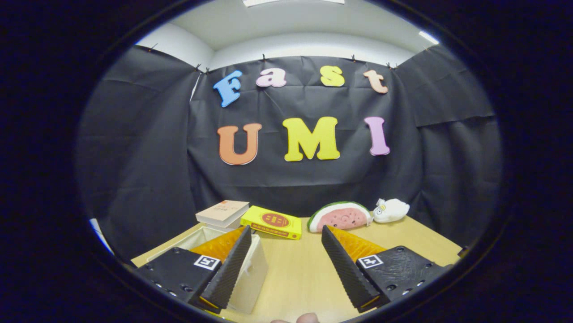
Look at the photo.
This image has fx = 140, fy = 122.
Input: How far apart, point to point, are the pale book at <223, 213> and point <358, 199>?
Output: 82.8 centimetres
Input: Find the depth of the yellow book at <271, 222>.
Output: 56.4 centimetres
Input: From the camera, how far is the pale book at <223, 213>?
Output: 56.6 centimetres
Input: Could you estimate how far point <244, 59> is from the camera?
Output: 89.4 centimetres
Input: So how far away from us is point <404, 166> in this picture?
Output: 80.8 centimetres
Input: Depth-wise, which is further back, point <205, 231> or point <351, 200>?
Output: point <351, 200>
